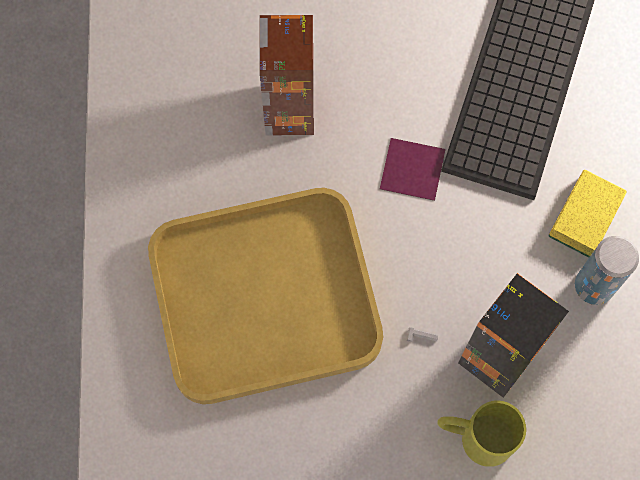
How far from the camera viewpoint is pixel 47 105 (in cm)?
272.8

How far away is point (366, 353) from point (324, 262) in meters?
0.133

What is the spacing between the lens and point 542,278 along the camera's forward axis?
1.625 m

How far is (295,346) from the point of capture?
1.592 metres

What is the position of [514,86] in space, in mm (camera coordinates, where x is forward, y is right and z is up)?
(1692, 266, 210)

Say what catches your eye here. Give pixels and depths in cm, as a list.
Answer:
- sponge [587,213]: 162.2 cm
- box [511,334]: 138.2 cm

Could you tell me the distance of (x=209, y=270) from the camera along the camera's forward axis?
162.4cm

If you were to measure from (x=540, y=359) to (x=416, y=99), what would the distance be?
1.294ft

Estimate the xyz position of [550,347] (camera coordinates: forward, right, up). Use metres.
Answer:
(1.596, 0.297, -0.138)

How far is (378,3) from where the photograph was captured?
5.742ft

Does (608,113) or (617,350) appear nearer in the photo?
(617,350)

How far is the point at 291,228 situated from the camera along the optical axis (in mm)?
1642

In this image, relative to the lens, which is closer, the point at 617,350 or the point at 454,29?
the point at 617,350

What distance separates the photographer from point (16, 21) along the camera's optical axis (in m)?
2.792

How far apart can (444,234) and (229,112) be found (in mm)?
338

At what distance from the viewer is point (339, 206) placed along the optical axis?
1650mm

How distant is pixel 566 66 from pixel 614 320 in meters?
0.359
